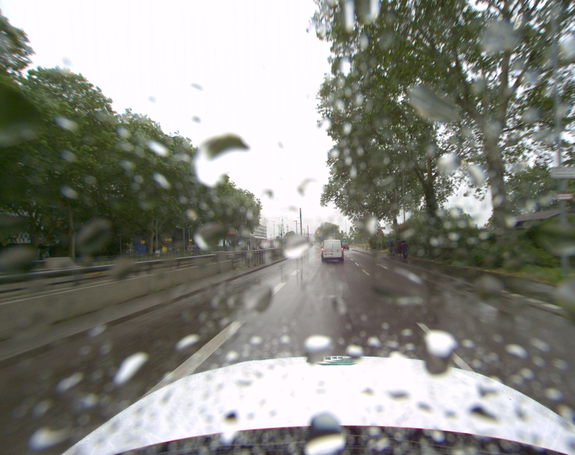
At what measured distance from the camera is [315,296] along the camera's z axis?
290 inches

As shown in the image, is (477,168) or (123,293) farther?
(477,168)

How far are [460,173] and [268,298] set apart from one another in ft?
81.8

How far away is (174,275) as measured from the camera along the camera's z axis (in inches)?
412

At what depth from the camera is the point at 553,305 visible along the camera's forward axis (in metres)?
5.59

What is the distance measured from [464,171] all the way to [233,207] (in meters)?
56.6

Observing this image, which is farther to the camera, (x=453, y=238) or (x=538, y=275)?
(x=453, y=238)

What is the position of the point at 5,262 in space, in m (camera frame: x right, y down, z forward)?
(-4.31, 0.56, 5.32)

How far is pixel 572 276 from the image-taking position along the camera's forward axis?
320 inches

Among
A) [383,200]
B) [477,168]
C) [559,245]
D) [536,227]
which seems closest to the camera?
[559,245]

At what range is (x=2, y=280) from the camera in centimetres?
522

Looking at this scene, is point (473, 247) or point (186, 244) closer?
point (473, 247)

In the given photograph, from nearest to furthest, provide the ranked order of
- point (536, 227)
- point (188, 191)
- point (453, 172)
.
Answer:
point (536, 227) < point (453, 172) < point (188, 191)

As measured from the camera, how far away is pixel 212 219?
73437mm

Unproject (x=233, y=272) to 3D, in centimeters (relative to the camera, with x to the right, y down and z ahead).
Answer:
(-225, 198, 1372)

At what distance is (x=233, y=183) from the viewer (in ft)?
265

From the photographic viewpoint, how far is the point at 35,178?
2807 centimetres

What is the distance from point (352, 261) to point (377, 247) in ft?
75.1

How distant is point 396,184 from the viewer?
32.6m

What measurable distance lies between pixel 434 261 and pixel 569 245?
7.02 metres

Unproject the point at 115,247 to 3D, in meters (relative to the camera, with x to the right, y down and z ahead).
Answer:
(-30.66, 3.75, 59.91)

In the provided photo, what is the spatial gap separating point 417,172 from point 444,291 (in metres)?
17.6

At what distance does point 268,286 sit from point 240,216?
69.4 meters
